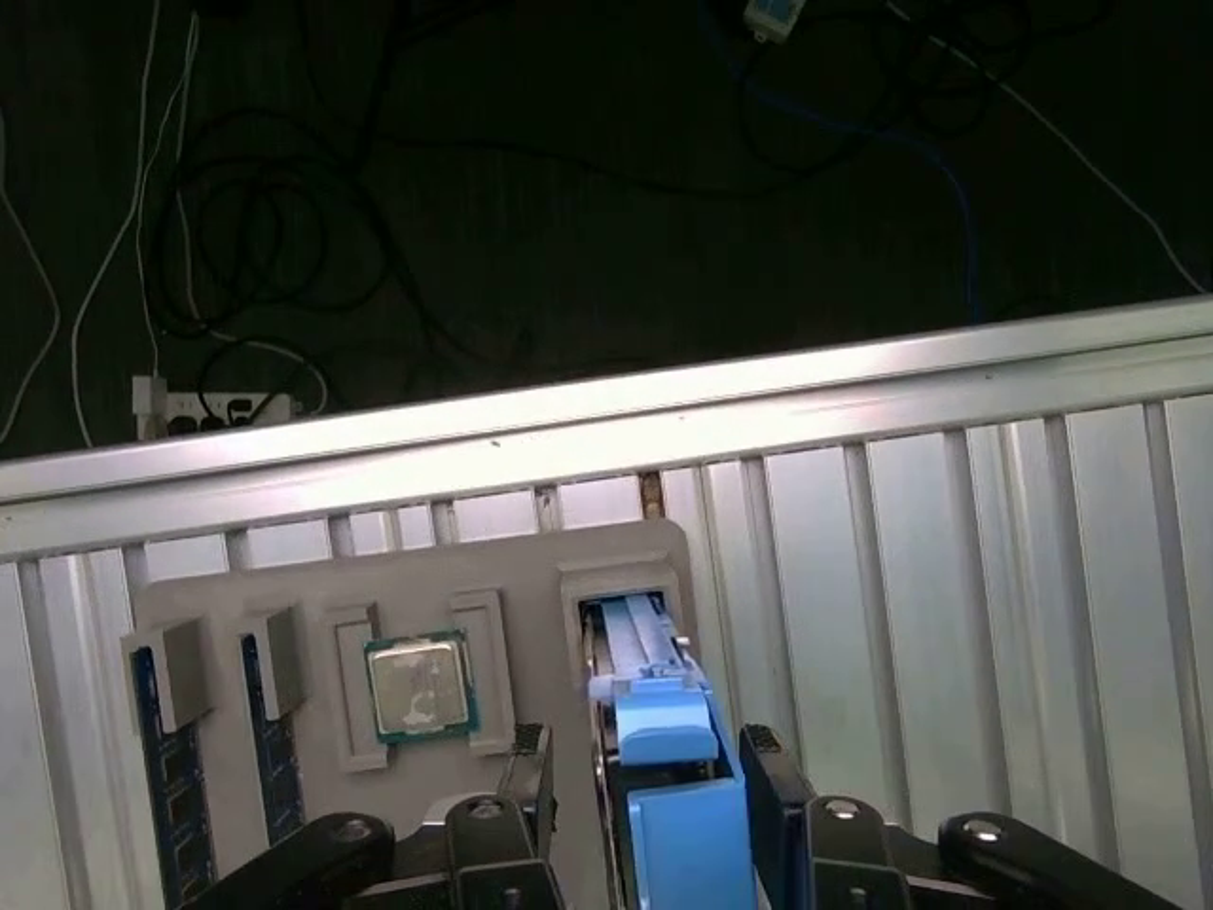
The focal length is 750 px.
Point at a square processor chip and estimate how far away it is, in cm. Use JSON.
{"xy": [419, 673], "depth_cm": 26.8}
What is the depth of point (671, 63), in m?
1.107
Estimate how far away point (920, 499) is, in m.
0.291
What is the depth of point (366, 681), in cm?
27.1
